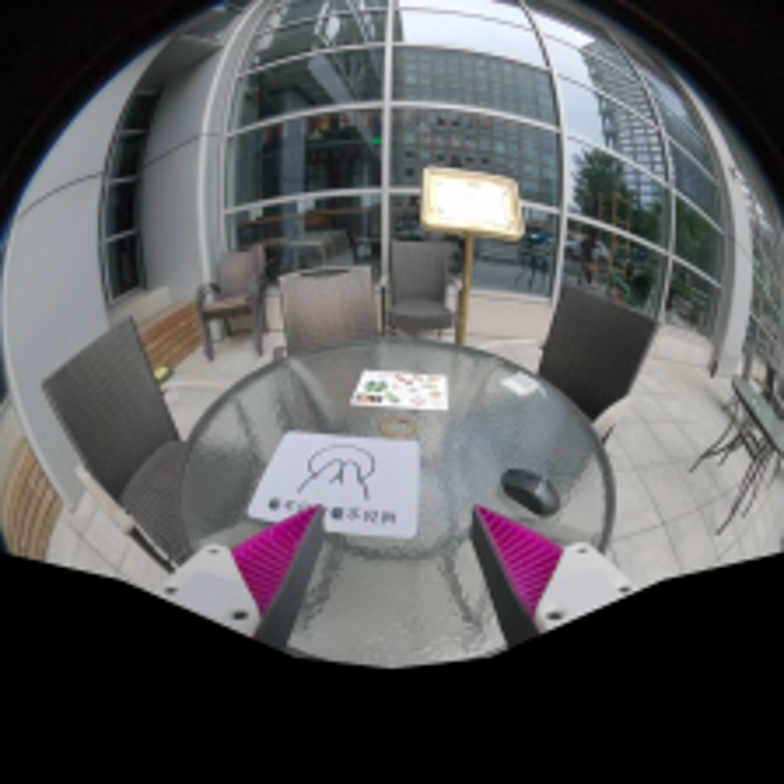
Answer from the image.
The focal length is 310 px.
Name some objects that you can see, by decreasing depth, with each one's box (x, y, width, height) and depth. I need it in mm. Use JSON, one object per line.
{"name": "brown wicker chair", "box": [196, 245, 70, 115], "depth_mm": 2749}
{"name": "brown wicker chair", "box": [388, 242, 67, 90], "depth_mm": 2624}
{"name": "wooden bench", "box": [136, 301, 67, 67], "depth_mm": 2454}
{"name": "brown wicker chair", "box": [280, 266, 98, 88], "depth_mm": 1517}
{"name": "brown wicker chair", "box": [539, 287, 119, 154], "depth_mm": 1112}
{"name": "gold sign stand", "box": [420, 168, 105, 178], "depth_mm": 1070}
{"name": "white sticker sheet", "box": [350, 371, 98, 39], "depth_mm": 735}
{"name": "black computer mouse", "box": [500, 469, 60, 49], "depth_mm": 433}
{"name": "black metal table", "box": [182, 340, 434, 325], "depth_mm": 320}

